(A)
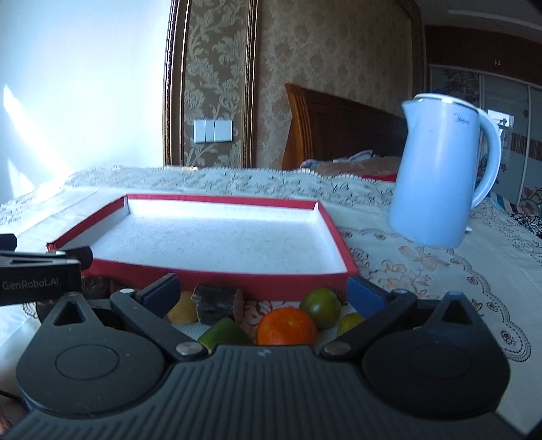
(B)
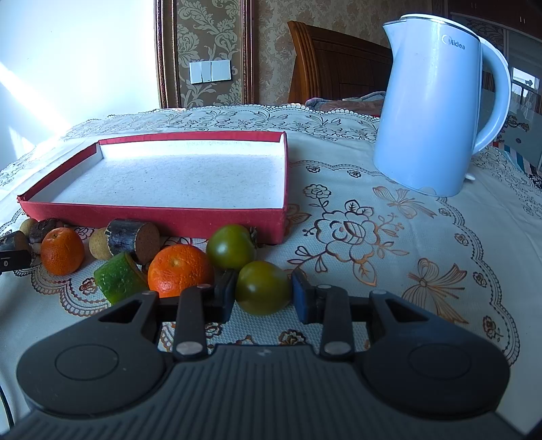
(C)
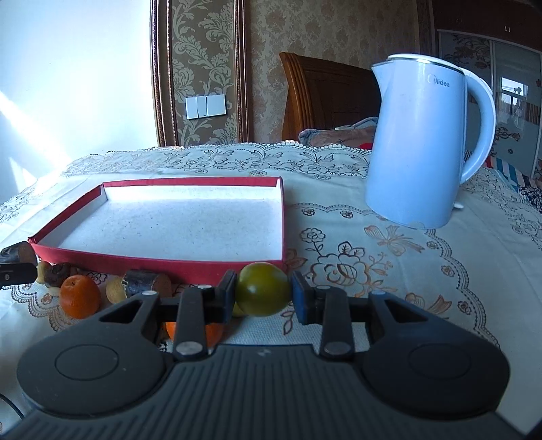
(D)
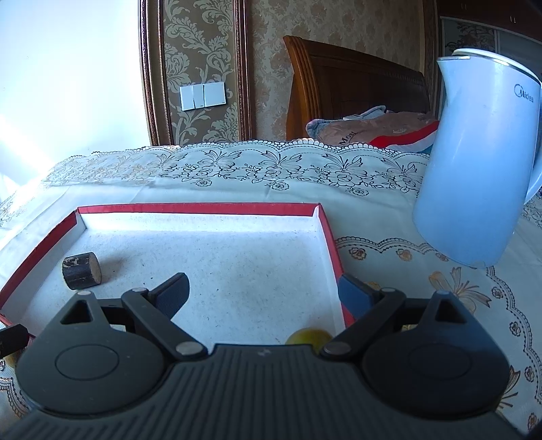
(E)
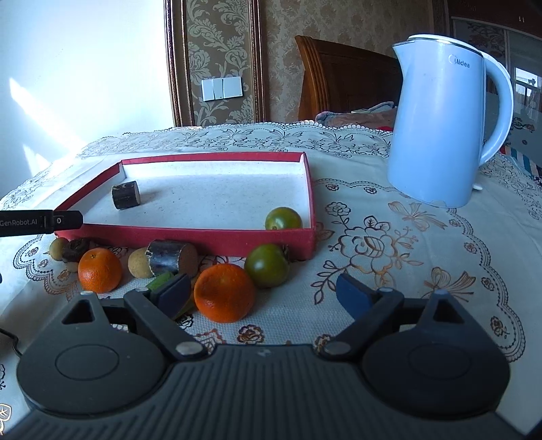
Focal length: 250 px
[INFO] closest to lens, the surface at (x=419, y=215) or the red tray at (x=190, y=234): The red tray at (x=190, y=234)
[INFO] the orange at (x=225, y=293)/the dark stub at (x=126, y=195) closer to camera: The orange
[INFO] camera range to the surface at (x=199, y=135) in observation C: 0.996 m
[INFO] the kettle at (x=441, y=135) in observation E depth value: 0.253 m
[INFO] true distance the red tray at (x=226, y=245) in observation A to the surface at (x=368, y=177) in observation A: 1.019 m
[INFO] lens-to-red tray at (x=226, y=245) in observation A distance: 0.307 m
